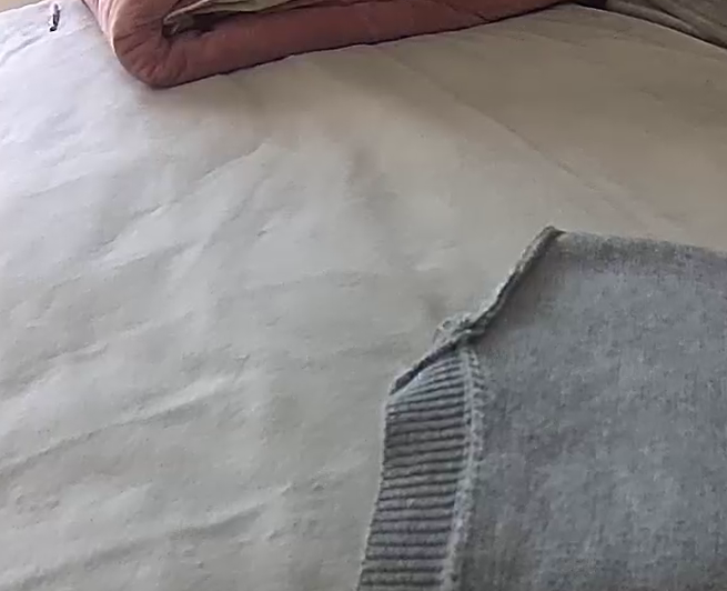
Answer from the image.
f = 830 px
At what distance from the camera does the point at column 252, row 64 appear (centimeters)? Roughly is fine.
about 65 centimeters
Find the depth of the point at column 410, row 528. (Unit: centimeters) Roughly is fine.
about 19 centimeters
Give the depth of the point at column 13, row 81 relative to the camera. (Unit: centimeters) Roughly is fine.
about 74 centimeters
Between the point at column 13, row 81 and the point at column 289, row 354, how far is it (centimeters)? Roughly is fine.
about 58 centimeters
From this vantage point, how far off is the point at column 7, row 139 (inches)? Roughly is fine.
about 23 inches
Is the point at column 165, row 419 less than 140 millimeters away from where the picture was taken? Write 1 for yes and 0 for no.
0
